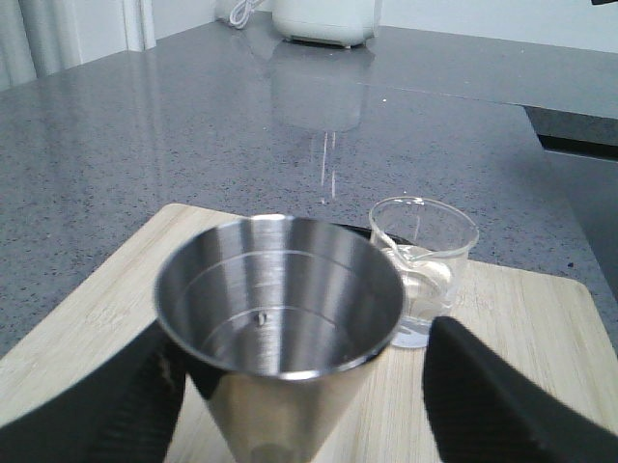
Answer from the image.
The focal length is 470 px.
Say how much deeper the spot at pixel <317, 174> sits than the spot at pixel <291, 390>. Give it in mm. Use a full sentence. Answer: Depth-wise, the spot at pixel <317, 174> exceeds the spot at pixel <291, 390> by 363 mm.
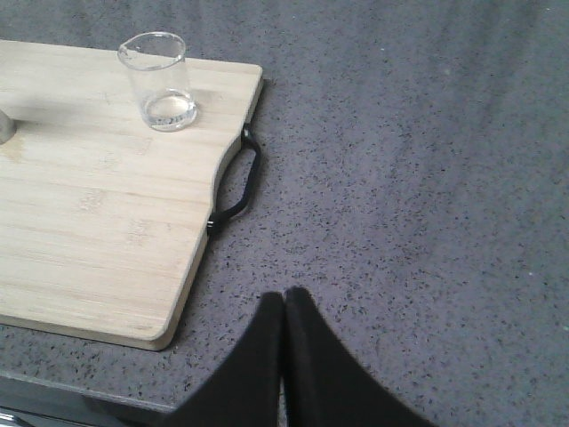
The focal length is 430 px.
Say how much deeper the spot at pixel <192, 246> sits than the spot at pixel <465, 409>. Give it in mm. Use a full sentence. Answer: Depth-wise, the spot at pixel <192, 246> exceeds the spot at pixel <465, 409> by 46 mm.
